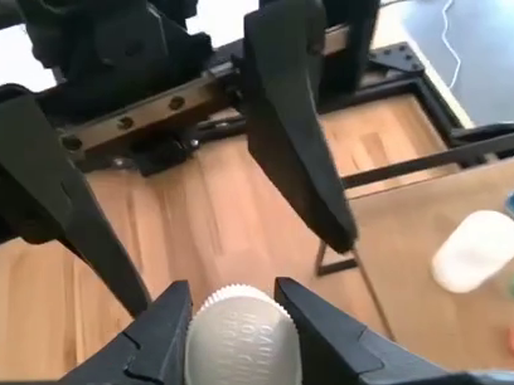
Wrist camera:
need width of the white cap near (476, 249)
38 millimetres or so.
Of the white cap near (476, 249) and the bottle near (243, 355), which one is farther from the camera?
The white cap, it's more distant.
